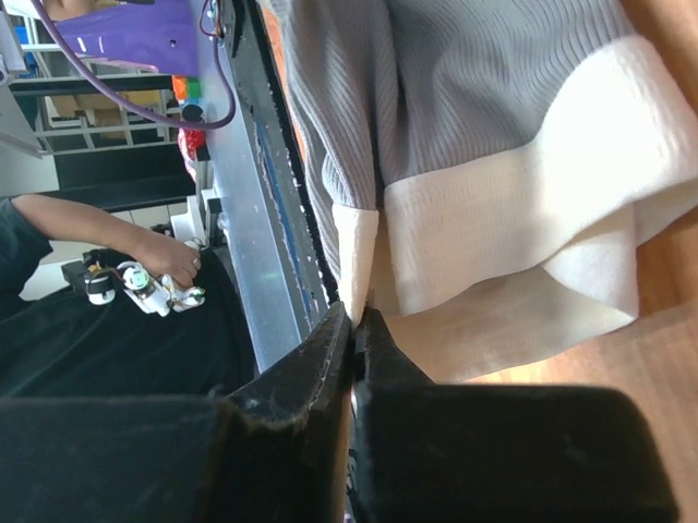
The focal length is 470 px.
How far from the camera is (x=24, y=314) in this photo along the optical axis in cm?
88.3

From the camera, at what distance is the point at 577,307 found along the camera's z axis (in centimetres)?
12.6

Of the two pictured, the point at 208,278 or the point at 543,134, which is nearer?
the point at 543,134

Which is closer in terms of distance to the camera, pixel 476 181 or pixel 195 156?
pixel 476 181

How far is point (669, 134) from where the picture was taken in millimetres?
85

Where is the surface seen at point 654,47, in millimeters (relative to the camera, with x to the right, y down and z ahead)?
(68, -48, 99)

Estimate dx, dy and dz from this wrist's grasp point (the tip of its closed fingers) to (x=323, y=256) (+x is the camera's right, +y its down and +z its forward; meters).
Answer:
(-0.023, -0.021, 0.239)

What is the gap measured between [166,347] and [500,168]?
0.944 m

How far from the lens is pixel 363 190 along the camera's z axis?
4.95 inches

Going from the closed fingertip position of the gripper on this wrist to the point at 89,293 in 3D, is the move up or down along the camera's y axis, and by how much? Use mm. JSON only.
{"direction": "down", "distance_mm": 44}

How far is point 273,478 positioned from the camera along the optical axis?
0.178 ft

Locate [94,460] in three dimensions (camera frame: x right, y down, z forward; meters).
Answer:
(-0.017, 0.013, 0.033)

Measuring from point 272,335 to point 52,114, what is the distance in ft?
17.376

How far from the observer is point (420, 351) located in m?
0.144

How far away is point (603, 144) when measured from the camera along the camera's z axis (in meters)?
0.096

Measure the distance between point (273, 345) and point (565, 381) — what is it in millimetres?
577

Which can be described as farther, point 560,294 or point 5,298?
point 5,298

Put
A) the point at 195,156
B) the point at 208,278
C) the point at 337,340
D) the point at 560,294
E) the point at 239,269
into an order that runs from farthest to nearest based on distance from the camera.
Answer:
the point at 208,278 → the point at 195,156 → the point at 239,269 → the point at 560,294 → the point at 337,340

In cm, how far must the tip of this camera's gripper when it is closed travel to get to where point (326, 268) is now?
23.6

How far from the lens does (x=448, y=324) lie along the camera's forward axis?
0.141m

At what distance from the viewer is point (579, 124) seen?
10.2 centimetres

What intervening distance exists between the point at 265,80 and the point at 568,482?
0.444 meters

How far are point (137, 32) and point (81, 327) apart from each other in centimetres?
53.8

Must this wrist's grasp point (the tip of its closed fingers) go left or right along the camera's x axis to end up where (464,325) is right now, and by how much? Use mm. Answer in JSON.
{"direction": "right", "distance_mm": 32}

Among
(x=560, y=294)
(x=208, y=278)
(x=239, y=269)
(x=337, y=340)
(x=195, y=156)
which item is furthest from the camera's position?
(x=208, y=278)

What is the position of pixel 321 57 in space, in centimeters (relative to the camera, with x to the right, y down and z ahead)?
(-0.8, -5.9, 13.6)

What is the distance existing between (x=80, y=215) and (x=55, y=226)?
5.0 centimetres
